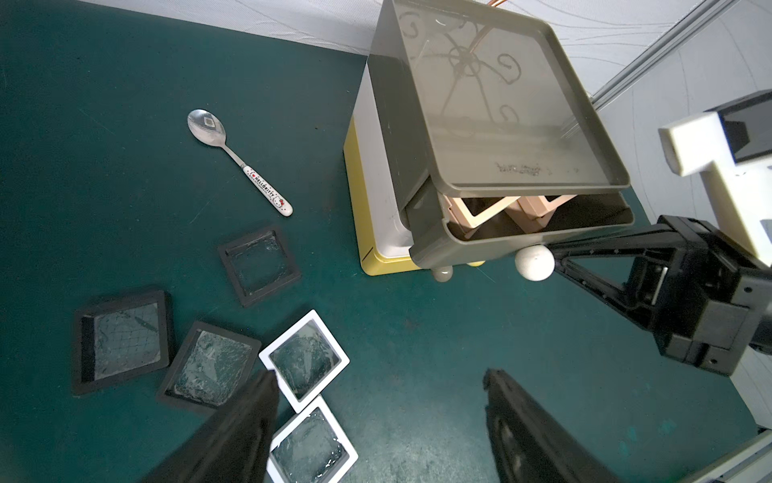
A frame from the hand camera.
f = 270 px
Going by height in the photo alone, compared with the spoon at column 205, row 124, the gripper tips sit lower.
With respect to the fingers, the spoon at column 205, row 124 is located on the left.
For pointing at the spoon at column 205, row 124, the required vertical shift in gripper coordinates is up.
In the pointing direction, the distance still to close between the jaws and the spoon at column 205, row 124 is 0.303 meters.
